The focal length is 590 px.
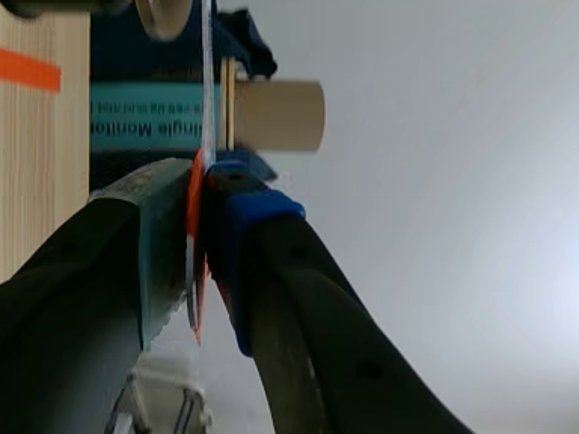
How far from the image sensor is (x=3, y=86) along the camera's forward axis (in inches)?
13.67

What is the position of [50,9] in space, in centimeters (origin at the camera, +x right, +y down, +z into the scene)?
(-5.6, -4.9, 13.2)

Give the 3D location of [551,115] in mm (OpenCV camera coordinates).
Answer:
(534, -209, 1217)

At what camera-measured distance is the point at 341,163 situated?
1.346 meters

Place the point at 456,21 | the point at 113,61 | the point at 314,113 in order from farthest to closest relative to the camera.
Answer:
1. the point at 456,21
2. the point at 314,113
3. the point at 113,61

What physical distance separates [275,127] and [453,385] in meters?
1.825

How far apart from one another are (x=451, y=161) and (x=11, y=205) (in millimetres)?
1107

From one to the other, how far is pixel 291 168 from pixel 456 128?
1.214 feet

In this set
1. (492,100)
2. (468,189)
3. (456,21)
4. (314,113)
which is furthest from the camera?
(468,189)

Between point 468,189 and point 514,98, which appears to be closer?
point 514,98

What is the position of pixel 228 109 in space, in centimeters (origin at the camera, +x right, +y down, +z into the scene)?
(-6.2, -10.9, 58.8)

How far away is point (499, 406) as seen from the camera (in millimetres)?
2308

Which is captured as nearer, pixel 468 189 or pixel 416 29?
pixel 416 29

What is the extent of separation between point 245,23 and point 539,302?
4.609 ft

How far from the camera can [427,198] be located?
4.651 ft

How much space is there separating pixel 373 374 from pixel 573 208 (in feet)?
4.924

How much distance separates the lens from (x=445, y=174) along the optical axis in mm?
1356

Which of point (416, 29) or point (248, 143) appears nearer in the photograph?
point (248, 143)

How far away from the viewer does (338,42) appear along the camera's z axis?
44.01 inches

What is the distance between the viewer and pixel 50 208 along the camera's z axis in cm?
42.5

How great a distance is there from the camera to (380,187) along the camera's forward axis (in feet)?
4.587

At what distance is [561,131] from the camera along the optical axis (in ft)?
4.095

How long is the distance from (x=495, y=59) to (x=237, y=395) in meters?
1.679
